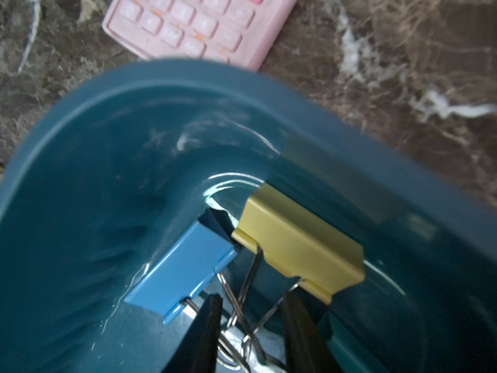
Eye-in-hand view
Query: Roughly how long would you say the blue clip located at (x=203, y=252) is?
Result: approximately 50 mm
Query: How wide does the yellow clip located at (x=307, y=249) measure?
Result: approximately 29 mm
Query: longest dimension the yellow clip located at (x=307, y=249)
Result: approximately 52 mm
